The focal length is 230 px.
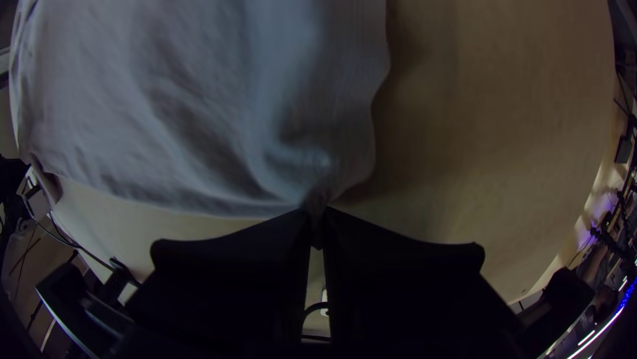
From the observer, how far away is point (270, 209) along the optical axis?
11.2 cm

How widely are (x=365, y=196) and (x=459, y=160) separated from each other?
0.186 ft

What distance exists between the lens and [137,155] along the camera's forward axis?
4.21 inches

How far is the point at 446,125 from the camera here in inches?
3.97

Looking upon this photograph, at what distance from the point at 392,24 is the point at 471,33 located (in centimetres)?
4.2

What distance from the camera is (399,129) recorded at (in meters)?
0.10

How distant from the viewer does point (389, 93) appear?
9.7cm

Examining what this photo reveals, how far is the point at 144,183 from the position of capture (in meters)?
0.12

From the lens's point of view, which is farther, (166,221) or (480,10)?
(166,221)

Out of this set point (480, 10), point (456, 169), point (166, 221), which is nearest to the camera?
point (480, 10)

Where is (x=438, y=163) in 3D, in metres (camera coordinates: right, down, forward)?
(0.064, 0.006, 0.109)

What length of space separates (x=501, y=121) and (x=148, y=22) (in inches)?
7.71

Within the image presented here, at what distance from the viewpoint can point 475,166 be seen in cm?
10.8

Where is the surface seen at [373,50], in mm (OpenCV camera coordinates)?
(22, -39, 81)

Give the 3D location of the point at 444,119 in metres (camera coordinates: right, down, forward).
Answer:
(0.063, -0.016, 0.100)

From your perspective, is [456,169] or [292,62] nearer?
[292,62]

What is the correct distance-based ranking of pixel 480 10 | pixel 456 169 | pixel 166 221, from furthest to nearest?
pixel 166 221
pixel 456 169
pixel 480 10

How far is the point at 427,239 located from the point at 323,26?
0.451 ft

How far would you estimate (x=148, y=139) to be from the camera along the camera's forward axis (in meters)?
0.10

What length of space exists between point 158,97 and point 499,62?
0.579ft

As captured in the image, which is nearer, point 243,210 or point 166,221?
point 243,210

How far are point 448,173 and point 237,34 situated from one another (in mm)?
125

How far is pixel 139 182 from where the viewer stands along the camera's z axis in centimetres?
11.5
